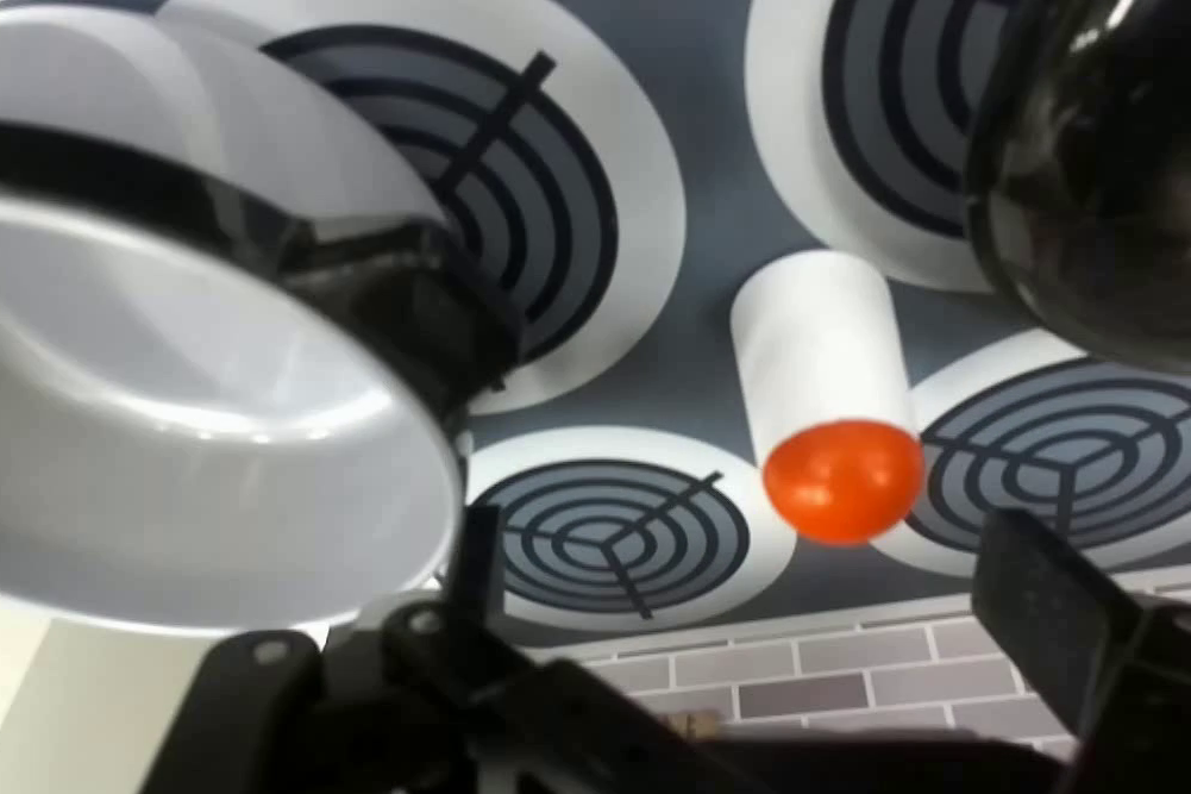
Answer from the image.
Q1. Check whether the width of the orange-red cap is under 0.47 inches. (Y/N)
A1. N

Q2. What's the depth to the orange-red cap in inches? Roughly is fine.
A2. 6

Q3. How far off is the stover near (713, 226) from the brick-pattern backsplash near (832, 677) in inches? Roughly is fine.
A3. 7

